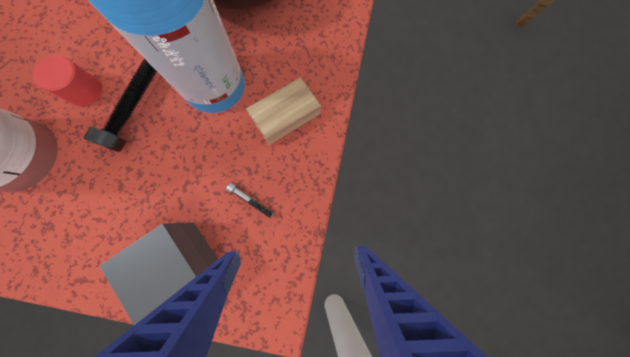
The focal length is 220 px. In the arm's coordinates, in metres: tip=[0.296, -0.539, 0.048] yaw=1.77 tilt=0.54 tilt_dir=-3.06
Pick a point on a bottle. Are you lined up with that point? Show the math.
Bottle: at (182, 47)
Going straight down, the gripper lands at: (298, 238)
Offset right in the image ≈ -0.061 m
Offset up in the image ≈ 0.112 m
Image right, in the arm's axes = (cos(yaw), sin(yaw)) = (cos(1.77), sin(1.77)) = (-0.198, 0.980)
Image up, in the arm's axes = (-sin(yaw), cos(yaw)) = (-0.980, -0.198)
Move = offset right × image right + offset up × image up = -0.061 × (-0.198, 0.980) + 0.112 × (-0.980, -0.198) = (-0.098, -0.082) m
New position = tip + move = (0.296, -0.539) + (-0.098, -0.082) = (0.198, -0.621) m
Distance to move = √((-0.098)² + (-0.082)²) = 0.128 m
Lined up (within 0.02 m)? 0.128 ≥ 0.02, so no
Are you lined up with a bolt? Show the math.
Bolt: at (248, 199)
Going straight down, the gripper lands at: (298, 238)
Offset right in the image ≈ -0.038 m
Offset up in the image ≈ 0.032 m
Image right, in the arm's axes = (cos(yaw), sin(yaw)) = (cos(1.77), sin(1.77)) = (-0.198, 0.980)
Image up, in the arm's axes = (-sin(yaw), cos(yaw)) = (-0.980, -0.198)
Move = offset right × image right + offset up × image up = -0.038 × (-0.198, 0.980) + 0.032 × (-0.980, -0.198) = (-0.024, -0.044) m
New position = tip + move = (0.296, -0.539) + (-0.024, -0.044) = (0.272, -0.583) m
Distance to move = √((-0.024)² + (-0.044)²) = 0.050 m
Lined up (within 0.02 m)? 0.050 ≥ 0.02, so no
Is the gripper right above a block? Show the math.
Block: at (157, 267)
Going straight down, the gripper lands at: (298, 238)
Offset right in the image ≈ -0.083 m
Offset up in the image ≈ -0.009 m
Image right, in the arm's axes = (cos(yaw), sin(yaw)) = (cos(1.77), sin(1.77)) = (-0.198, 0.980)
Image up, in the arm's axes = (-sin(yaw), cos(yaw)) = (-0.980, -0.198)
Move = offset right × image right + offset up × image up = -0.083 × (-0.198, 0.980) + (-0.009) × (-0.980, -0.198) = (0.025, -0.080) m
New position = tip + move = (0.296, -0.539) + (0.025, -0.080) = (0.321, -0.619) m
Distance to move = √(0.025² + (-0.080)²) = 0.084 m
Lined up (within 0.02 m)? 0.084 ≥ 0.02, so no
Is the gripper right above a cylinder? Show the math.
Cylinder: at (67, 80)
Going straight down, the gripper lands at: (298, 238)
Offset right in the image ≈ -0.168 m
Offset up in the image ≈ 0.124 m
Image right, in the arm's axes = (cos(yaw), sin(yaw)) = (cos(1.77), sin(1.77)) = (-0.198, 0.980)
Image up, in the arm's axes = (-sin(yaw), cos(yaw)) = (-0.980, -0.198)
Move = offset right × image right + offset up × image up = -0.168 × (-0.198, 0.980) + 0.124 × (-0.980, -0.198) = (-0.088, -0.189) m
New position = tip + move = (0.296, -0.539) + (-0.088, -0.189) = (0.208, -0.728) m
Distance to move = √((-0.088)² + (-0.189)²) = 0.208 m
Lined up (within 0.02 m)? 0.208 ≥ 0.02, so no
